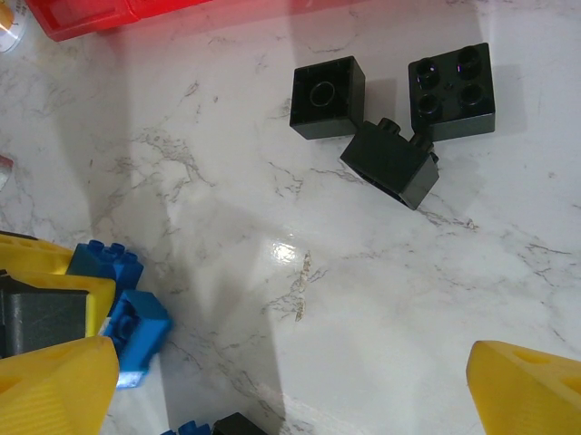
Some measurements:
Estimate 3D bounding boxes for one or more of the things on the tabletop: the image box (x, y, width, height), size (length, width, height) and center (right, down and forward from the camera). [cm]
- black toy brick: [340, 119, 98, 91]; [3.2, 2.7, 3.2]; [4.6, -2.2, 15.5] cm
- black toy brick: [409, 43, 87, 98]; [3.2, 3.1, 2.4]; [6.9, -5.1, 15.3] cm

